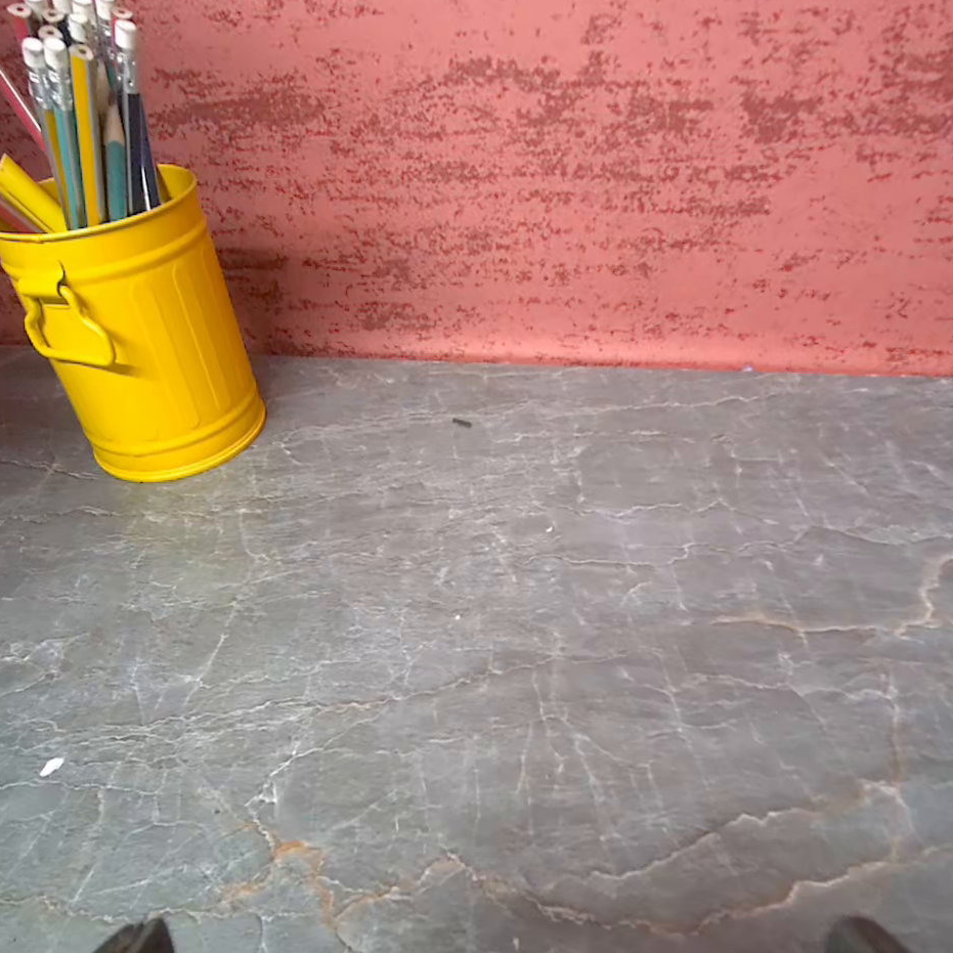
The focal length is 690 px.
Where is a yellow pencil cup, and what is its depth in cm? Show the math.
Location: (132, 326)
Edges: (44, 355), (228, 300)
Size in pixels = sqrt((228 - 44)^2 + (355 - 300)^2) = 192 px
Real size: about 8.4 cm
Distance = focal length * real size / size in pixels = 690 * 8.4 / 192 = 30.2 cm
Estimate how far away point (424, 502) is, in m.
0.330
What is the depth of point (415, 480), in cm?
34.1
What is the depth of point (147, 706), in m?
0.252
